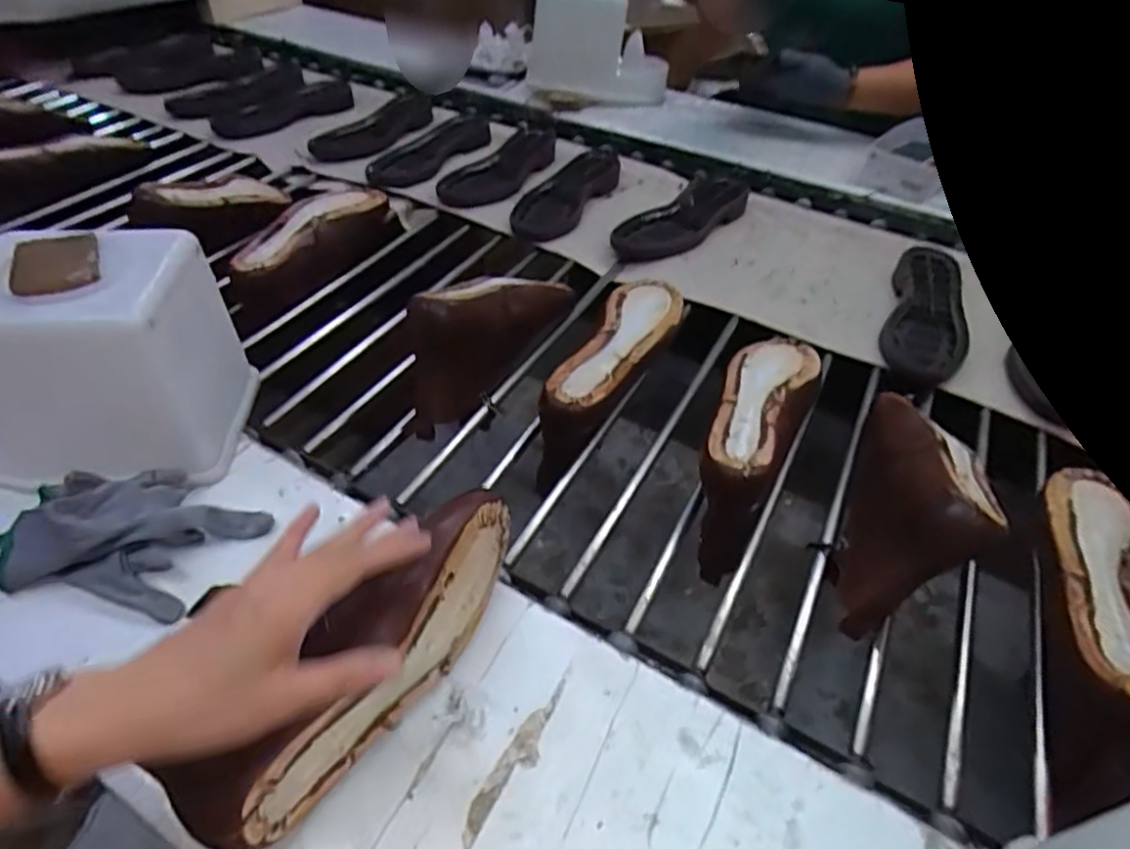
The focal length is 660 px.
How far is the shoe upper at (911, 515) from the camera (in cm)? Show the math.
Endpoints: (881, 393), (879, 625)
Actual size ≈ 19.4 cm
Size in pixels = √((881 − 879)² + (625 − 393)²) = 232 px
Depth = focal length × actual size ÷ size in pixels = 660 × 19.4 ÷ 232 = 55.2 cm
